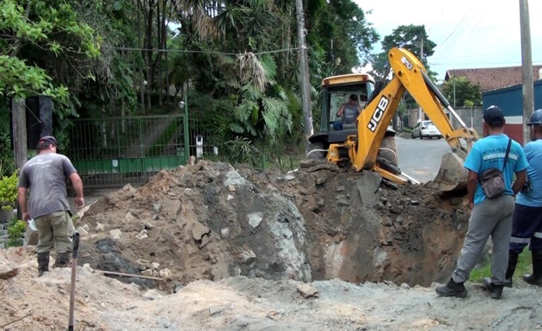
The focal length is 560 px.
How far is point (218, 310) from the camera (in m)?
5.648
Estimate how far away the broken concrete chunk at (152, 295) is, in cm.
689.1
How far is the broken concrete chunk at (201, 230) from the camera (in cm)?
911.3
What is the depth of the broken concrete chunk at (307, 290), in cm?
608.6
